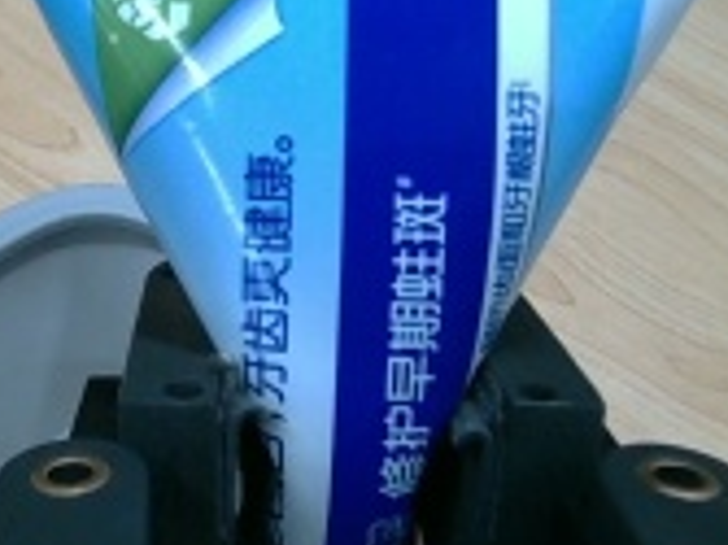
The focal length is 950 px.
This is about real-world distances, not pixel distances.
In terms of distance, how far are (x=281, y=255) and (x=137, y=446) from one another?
20 mm

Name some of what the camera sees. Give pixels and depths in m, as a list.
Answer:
- blue-and-white toothpaste tube [368, 211]: 0.077 m

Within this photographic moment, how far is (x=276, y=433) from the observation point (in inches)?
3.23

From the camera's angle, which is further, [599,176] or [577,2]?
[599,176]

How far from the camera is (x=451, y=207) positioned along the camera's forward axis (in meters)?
0.078

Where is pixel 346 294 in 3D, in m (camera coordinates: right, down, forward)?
(-0.002, 0.002, 0.079)

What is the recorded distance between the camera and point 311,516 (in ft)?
0.275

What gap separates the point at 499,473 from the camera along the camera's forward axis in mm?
78

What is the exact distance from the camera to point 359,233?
0.078 meters

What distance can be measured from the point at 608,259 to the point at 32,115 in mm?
181

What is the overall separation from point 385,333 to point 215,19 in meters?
0.029

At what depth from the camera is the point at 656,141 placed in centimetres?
31.4

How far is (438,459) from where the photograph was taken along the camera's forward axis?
0.086 metres

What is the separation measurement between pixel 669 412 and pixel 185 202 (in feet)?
0.684

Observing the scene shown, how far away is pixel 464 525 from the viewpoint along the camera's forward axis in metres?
0.082

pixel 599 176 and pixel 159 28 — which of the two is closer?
pixel 159 28

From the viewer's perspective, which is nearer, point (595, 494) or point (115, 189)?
point (595, 494)

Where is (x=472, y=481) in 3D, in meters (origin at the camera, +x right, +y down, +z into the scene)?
(0.009, 0.017, 0.080)
